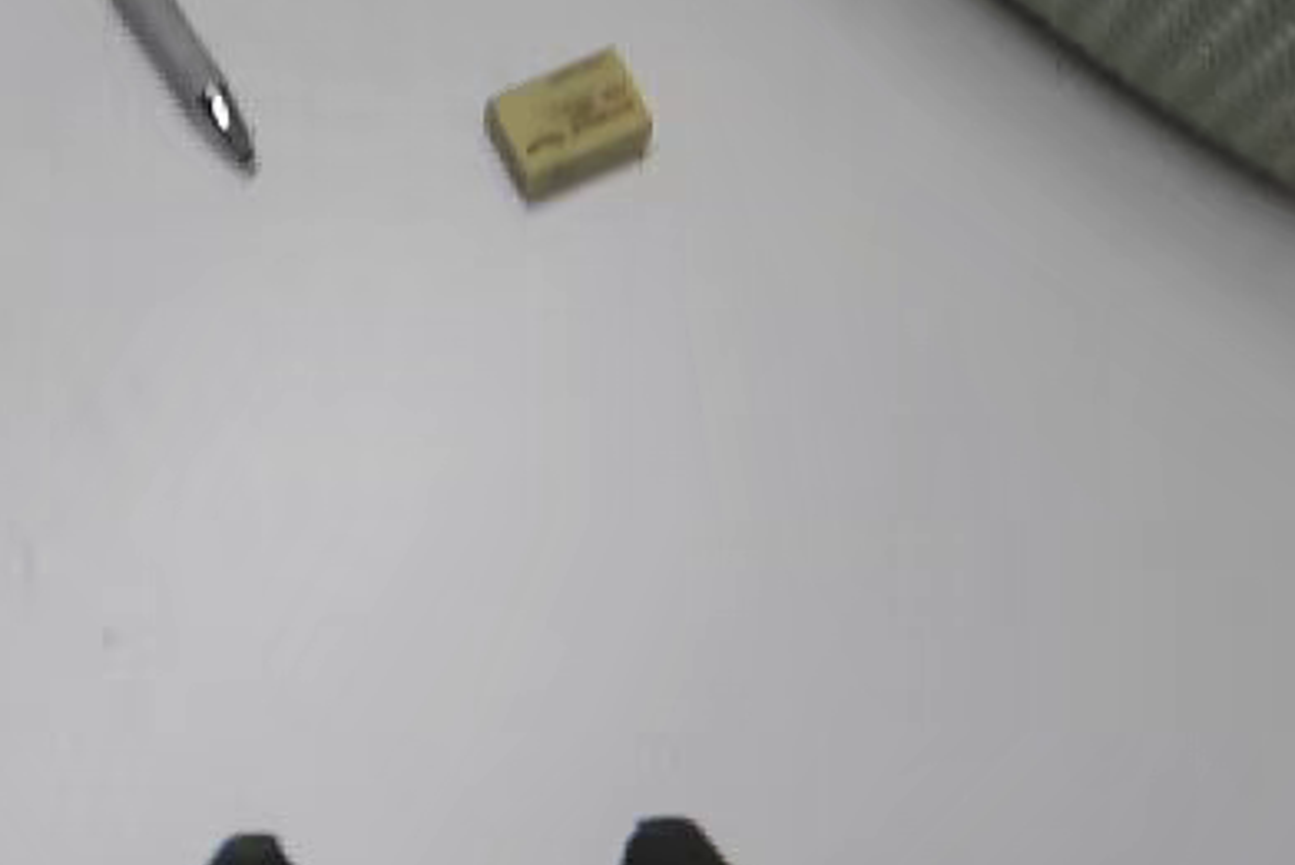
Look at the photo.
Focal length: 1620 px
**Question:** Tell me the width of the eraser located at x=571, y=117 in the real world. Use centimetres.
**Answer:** 2.4 cm.

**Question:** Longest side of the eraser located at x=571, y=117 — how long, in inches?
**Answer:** 1.3 in.

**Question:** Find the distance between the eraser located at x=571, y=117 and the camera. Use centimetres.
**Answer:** 35.2 cm.

